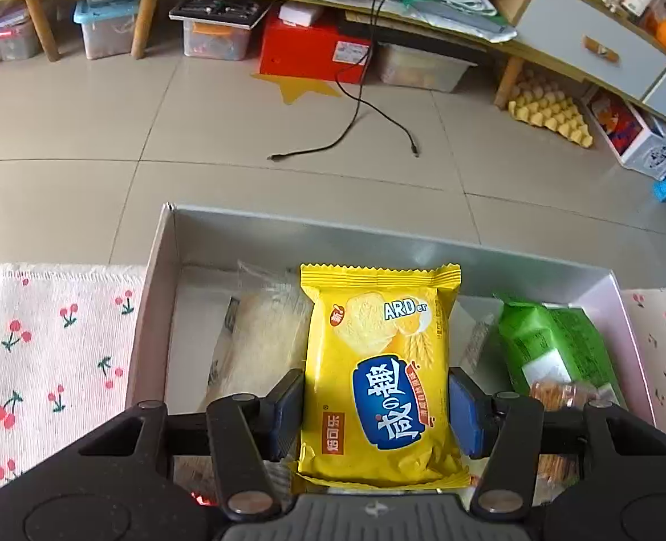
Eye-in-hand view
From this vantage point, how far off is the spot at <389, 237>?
7 in
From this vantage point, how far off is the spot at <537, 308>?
8 in
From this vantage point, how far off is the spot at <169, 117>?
28 in
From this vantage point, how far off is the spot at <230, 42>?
30 in
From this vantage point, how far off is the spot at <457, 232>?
28 in
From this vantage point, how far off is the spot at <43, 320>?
7 in
